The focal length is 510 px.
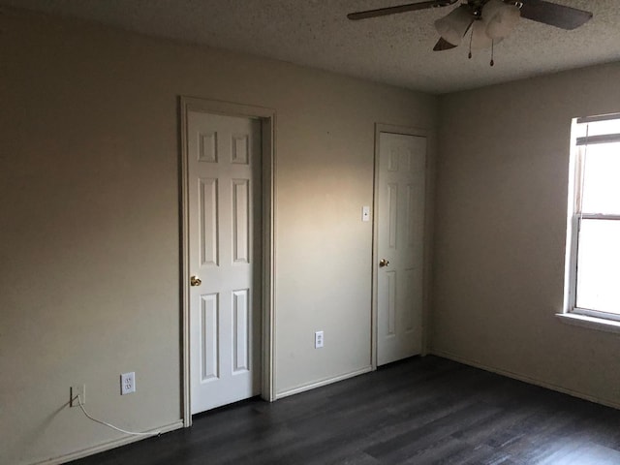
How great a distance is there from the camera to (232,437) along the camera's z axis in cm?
304

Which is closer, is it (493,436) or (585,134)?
(493,436)

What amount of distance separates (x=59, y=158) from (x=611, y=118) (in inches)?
140

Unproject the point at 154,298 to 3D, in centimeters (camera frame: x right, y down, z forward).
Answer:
(-92, 39, 300)

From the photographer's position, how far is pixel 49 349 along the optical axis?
105 inches

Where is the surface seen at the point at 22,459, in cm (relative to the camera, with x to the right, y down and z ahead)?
(-148, 117, 261)

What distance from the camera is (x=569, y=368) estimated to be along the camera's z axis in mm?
3734

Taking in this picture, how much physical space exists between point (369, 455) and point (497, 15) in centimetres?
232

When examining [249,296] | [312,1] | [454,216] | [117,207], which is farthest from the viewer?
[454,216]

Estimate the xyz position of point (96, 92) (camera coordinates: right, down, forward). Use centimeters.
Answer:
(-116, -76, 275)

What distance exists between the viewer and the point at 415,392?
3779 mm

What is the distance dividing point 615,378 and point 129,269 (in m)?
3.30

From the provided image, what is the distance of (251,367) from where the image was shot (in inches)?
141

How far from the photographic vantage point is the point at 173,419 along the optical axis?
3.12 meters

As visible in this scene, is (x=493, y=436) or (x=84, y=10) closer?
(x=84, y=10)

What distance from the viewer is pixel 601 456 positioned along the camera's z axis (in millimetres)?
2865

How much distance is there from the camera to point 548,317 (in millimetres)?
3844

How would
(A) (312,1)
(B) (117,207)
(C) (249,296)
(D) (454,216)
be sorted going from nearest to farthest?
(A) (312,1) → (B) (117,207) → (C) (249,296) → (D) (454,216)

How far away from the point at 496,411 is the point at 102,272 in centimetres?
271

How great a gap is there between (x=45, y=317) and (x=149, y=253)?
636mm

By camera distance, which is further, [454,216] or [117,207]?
[454,216]

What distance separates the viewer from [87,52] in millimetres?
2709

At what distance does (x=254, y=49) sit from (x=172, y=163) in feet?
2.94
